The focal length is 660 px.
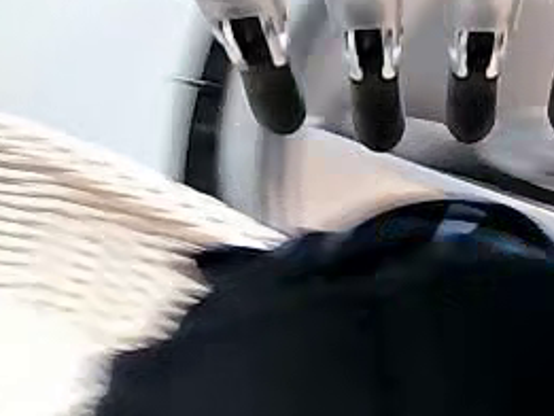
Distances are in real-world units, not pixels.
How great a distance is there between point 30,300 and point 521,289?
9.64 inches

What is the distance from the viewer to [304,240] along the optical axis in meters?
0.17

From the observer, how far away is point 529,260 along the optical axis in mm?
138

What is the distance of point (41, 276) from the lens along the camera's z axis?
0.32 m

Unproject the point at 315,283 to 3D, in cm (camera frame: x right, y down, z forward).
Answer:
(0.9, 1.8, 15.8)

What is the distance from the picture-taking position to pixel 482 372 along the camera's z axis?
0.428ft

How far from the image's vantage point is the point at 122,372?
17.9 centimetres

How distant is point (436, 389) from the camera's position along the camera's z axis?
5.25 inches

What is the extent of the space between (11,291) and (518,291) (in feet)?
0.81

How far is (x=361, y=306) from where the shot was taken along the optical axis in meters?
0.15

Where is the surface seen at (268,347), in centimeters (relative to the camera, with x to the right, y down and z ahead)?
(-0.2, 3.3, 15.7)

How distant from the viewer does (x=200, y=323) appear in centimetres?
17.0

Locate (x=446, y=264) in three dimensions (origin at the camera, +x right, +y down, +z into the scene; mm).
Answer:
(38, 12, 145)

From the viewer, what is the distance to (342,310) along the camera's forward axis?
0.15 metres
